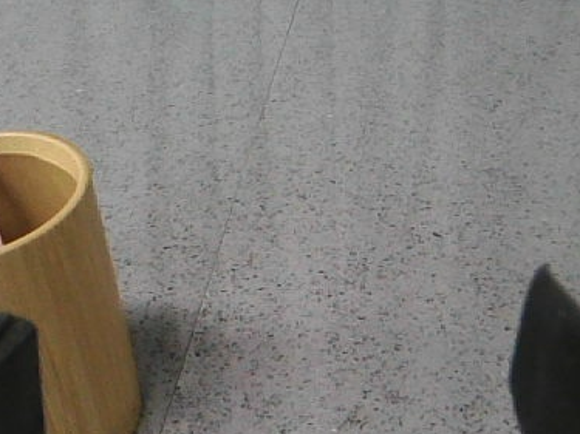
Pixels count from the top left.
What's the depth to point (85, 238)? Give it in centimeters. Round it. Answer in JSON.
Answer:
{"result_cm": 28}
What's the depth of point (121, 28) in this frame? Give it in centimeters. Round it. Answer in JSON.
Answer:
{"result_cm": 69}
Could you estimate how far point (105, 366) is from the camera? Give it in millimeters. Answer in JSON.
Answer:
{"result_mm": 308}
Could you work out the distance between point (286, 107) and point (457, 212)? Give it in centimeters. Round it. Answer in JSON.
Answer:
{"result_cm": 17}
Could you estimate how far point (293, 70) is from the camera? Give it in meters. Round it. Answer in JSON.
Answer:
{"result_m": 0.61}
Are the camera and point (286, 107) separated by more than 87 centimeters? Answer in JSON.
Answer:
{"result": false}
